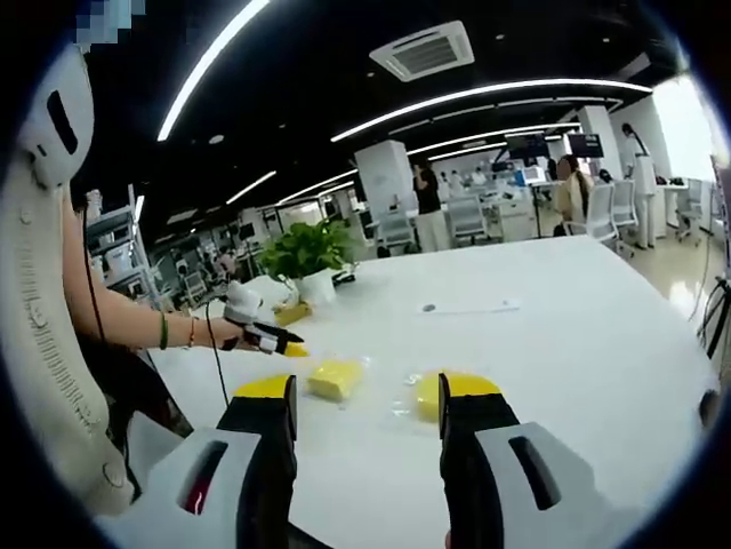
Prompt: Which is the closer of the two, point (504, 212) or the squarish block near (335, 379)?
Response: The squarish block near (335, 379).

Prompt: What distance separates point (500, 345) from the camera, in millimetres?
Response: 412 mm.

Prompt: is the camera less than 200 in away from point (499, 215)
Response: Yes.

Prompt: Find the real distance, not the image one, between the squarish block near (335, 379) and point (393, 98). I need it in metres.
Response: 4.057 m.

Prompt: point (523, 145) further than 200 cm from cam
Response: Yes.

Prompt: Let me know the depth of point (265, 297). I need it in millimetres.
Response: 1261 mm.

